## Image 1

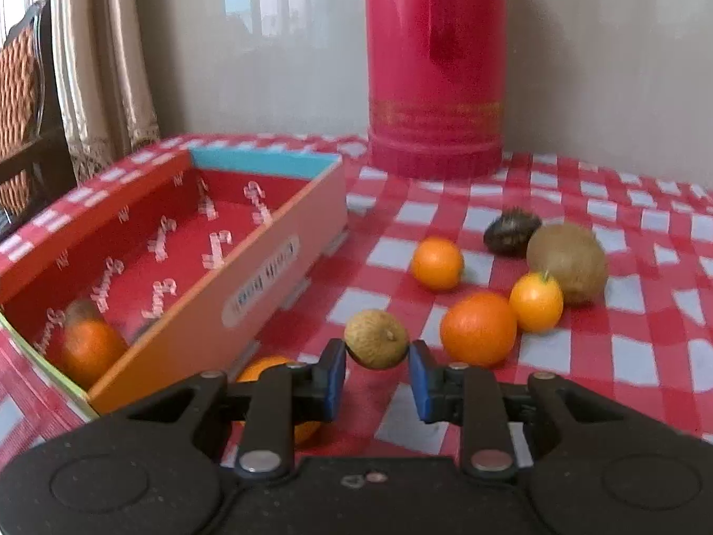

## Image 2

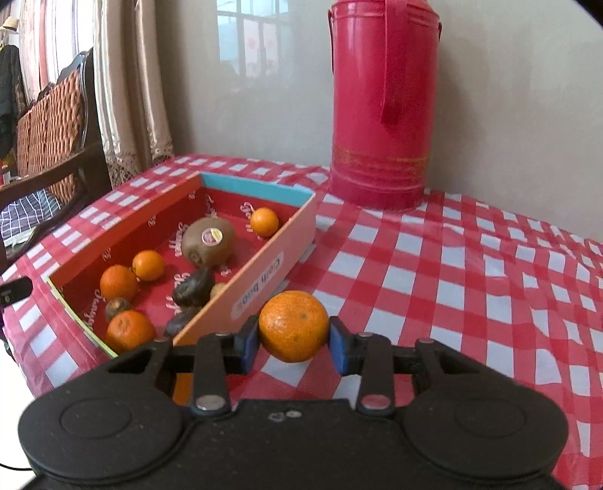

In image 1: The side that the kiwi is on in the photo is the right.
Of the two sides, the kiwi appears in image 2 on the left.
